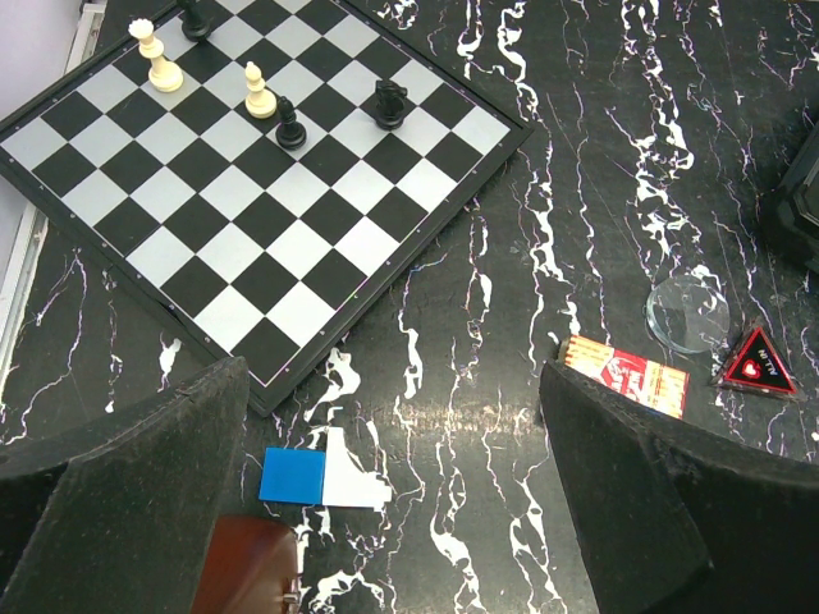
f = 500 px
Question: Distance of the blue box @ x=291, y=472 from the lens?
Answer: 31.4 centimetres

Question: Tell me if the blue box @ x=291, y=472 is wider than 8.7 centimetres.
Answer: No

Question: Estimate the distance from the camera to the red triangular marker @ x=755, y=367.
Answer: 38.2 centimetres

